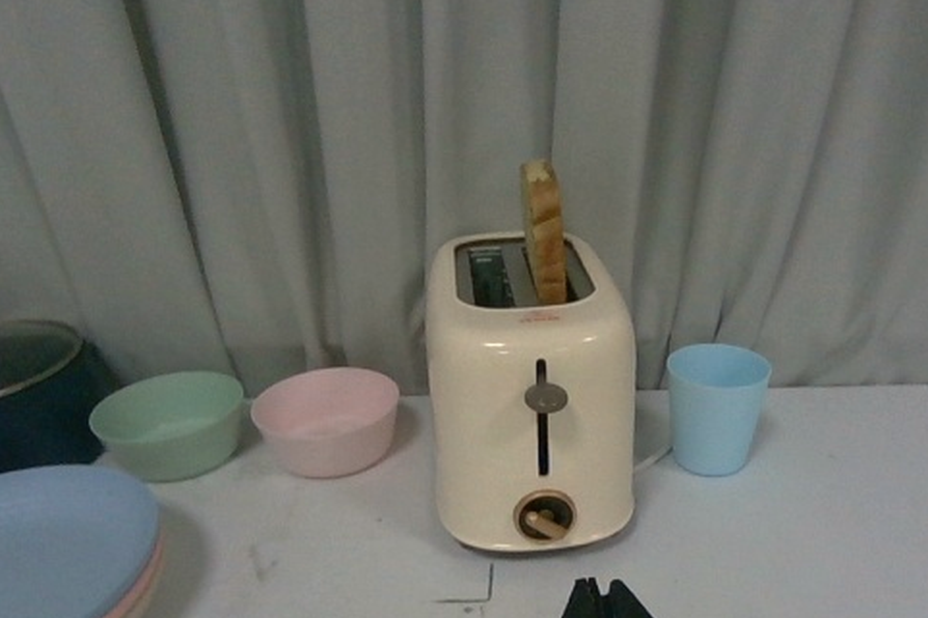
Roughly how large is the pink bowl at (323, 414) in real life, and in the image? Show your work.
Actual span: about 11.4 cm
Edges: (253, 421), (394, 421)
Apparent span = 394 - 253 = 141 px
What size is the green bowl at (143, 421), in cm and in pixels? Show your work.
Actual span: about 11.5 cm
Edges: (89, 425), (240, 425)
Apparent span = 240 - 89 = 151 px
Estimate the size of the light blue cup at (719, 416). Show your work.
Actual span: about 10.4 cm
Edges: (719, 344), (719, 476)
Apparent span = 476 - 344 = 132 px
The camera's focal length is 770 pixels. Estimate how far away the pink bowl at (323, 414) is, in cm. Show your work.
Depth = focal length * actual span / apparent span = 770 * 11.4 / 141 = 62.3 cm
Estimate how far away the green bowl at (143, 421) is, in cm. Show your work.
Depth = focal length * actual span / apparent span = 770 * 11.5 / 151 = 58.6 cm
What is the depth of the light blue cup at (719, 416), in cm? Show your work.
Depth = focal length * actual span / apparent span = 770 * 10.4 / 132 = 60.7 cm
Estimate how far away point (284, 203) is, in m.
0.596
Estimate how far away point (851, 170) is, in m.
0.592
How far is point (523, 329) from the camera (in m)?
0.448
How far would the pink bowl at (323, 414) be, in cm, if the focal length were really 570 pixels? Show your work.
Depth = focal length * actual span / apparent span = 570 * 11.4 / 141 = 46.1 cm
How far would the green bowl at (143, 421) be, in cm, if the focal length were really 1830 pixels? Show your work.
Depth = focal length * actual span / apparent span = 1830 * 11.5 / 151 = 139.4 cm
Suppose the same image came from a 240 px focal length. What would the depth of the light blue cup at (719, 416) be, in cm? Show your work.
Depth = focal length * actual span / apparent span = 240 * 10.4 / 132 = 18.9 cm
